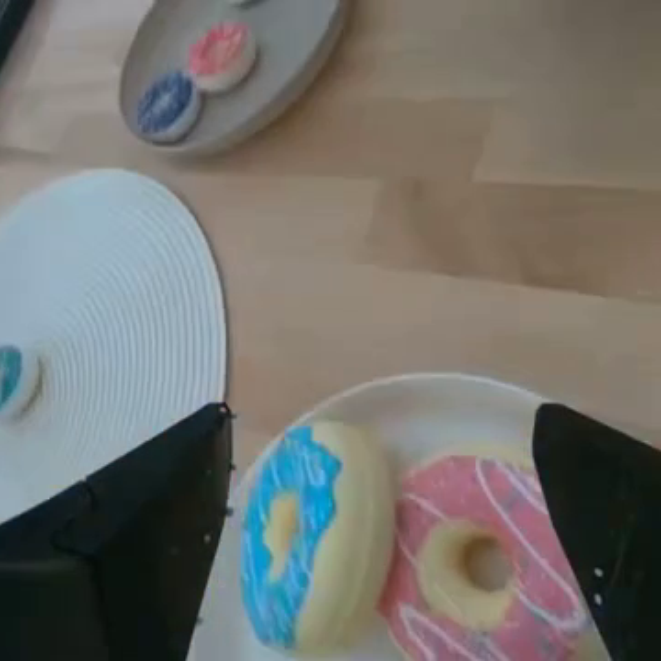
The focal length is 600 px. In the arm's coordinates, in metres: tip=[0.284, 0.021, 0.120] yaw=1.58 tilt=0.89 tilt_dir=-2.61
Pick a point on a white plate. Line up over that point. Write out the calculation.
White plate: pixel (436, 414)
Where the gripper would land: (565, 496)
Offset right in the image ≈ -0.042 m
Offset up in the image ≈ 0.032 m
Image right, in the arm's axes = (cos(yaw), sin(yaw)) = (cos(1.58), sin(1.58)) = (-0.009, 1.000)
Image up, in the arm's axes = (-sin(yaw), cos(yaw)) = (-1.000, -0.009)
Move = offset right × image right + offset up × image up = -0.042 × (-0.009, 1.000) + 0.032 × (-1.000, -0.009) = (-0.032, -0.042) m
Goal = tip + move = (0.284, 0.021) + (-0.032, -0.042) = (0.252, -0.021) m
Distance to move = √((-0.032)² + (-0.042)²) = 0.053 m
Lined up to begin with (within 0.02 m)? 0.053 ≥ 0.02, so no
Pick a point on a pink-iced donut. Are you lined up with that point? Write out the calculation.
Pink-iced donut: pixel (472, 496)
Where the gripper would land: (565, 496)
Offset right in the image ≈ -0.023 m
Offset up in the image ≈ -0.002 m
Image right, in the arm's axes = (cos(yaw), sin(yaw)) = (cos(1.58), sin(1.58)) = (-0.009, 1.000)
Image up, in the arm's axes = (-sin(yaw), cos(yaw)) = (-1.000, -0.009)
Move = offset right × image right + offset up × image up = -0.023 × (-0.009, 1.000) + (-0.002) × (-1.000, -0.009) = (0.002, -0.023) m
Goal = tip + move = (0.284, 0.021) + (0.002, -0.023) = (0.286, -0.002) m
Distance to move = √(0.002² + (-0.023)²) = 0.023 m
Lined up (within 0.02 m)? 0.023 ≥ 0.02, so no
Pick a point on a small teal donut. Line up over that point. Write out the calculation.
Small teal donut: pixel (6, 375)
Where the gripper would land: (565, 496)
Offset right in the image ≈ -0.325 m
Offset up in the image ≈ 0.089 m
Image right, in the arm's axes = (cos(yaw), sin(yaw)) = (cos(1.58), sin(1.58)) = (-0.009, 1.000)
Image up, in the arm's axes = (-sin(yaw), cos(yaw)) = (-1.000, -0.009)
Move = offset right × image right + offset up × image up = -0.325 × (-0.009, 1.000) + 0.089 × (-1.000, -0.009) = (-0.086, -0.326) m
Goal = tip + move = (0.284, 0.021) + (-0.086, -0.326) = (0.198, -0.305) m
Distance to move = √((-0.086)² + (-0.326)²) = 0.337 m
Lined up to begin with (within 0.02 m)? 0.337 ≥ 0.02, so no
